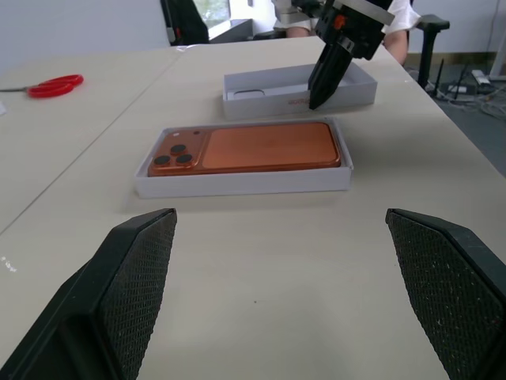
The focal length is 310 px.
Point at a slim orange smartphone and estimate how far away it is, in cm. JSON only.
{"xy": [296, 146], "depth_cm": 26.4}
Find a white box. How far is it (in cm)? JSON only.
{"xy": [290, 94], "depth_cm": 35.2}
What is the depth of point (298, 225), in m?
0.22
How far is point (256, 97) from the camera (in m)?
0.35
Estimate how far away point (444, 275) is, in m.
0.07
